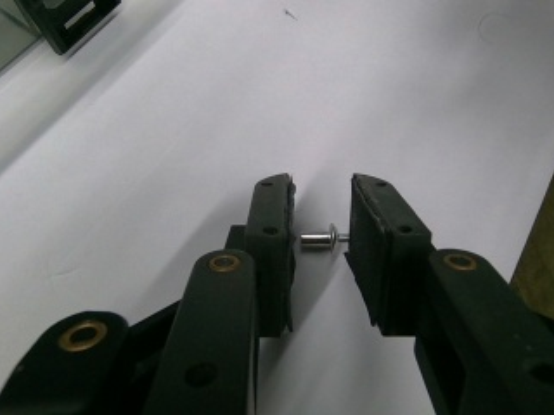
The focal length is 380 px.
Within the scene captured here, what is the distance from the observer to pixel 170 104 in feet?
0.407

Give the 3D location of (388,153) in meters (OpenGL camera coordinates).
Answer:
(0.040, 0.020, -0.133)

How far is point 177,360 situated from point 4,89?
4.32 inches

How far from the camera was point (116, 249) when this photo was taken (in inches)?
4.30

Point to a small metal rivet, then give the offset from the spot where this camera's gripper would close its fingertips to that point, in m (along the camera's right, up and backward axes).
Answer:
(322, 239), offset (-0.001, -0.008, -0.007)

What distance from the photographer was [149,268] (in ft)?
0.359

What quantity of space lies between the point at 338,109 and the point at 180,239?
71mm

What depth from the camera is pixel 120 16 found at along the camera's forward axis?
12.9 centimetres

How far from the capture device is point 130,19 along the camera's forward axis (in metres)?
0.130

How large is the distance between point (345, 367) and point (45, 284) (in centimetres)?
8.7

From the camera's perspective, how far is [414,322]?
73 millimetres

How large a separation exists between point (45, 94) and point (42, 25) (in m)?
0.021

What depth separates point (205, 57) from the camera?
0.131m

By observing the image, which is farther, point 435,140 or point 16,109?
point 435,140

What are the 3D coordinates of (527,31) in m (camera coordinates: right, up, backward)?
(0.113, 0.079, -0.162)

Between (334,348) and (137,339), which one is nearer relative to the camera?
(137,339)

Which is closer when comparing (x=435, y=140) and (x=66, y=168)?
(x=66, y=168)

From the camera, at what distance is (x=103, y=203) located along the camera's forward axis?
0.368 ft
